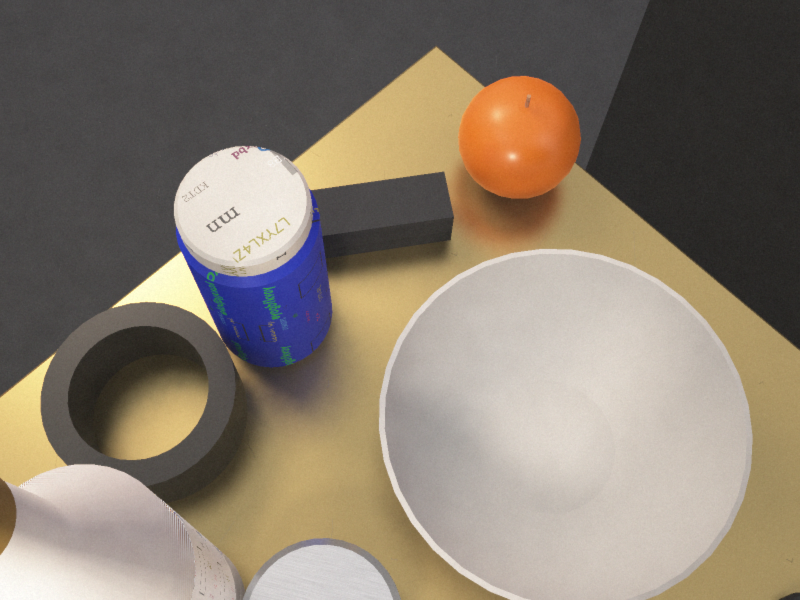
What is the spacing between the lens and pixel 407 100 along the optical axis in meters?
0.65

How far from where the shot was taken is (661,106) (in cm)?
108.7

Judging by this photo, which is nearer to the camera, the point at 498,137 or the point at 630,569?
the point at 630,569

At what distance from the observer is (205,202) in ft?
1.47

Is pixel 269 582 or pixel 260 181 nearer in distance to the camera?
pixel 260 181

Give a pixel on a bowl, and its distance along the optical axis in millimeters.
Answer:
(565, 428), 554 millimeters

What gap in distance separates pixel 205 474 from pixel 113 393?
3.32 inches

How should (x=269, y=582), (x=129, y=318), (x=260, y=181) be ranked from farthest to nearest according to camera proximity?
(x=129, y=318) > (x=269, y=582) > (x=260, y=181)

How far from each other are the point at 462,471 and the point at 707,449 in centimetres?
13.6

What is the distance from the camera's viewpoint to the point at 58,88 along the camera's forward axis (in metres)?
1.62

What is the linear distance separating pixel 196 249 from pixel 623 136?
2.795ft

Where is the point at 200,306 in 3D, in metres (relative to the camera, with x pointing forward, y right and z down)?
(0.585, -0.123, 0.004)

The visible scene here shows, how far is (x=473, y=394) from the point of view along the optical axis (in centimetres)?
55.8

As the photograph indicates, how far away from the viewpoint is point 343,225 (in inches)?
22.51

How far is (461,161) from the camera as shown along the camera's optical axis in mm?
627

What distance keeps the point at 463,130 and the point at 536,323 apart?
127mm

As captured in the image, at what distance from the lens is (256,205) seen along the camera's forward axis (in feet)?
1.47

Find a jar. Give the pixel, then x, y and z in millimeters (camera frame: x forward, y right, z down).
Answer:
[256,253], at (439, -67, -22)

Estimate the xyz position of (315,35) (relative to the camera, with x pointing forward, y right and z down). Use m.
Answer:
(1.665, -0.149, -0.466)
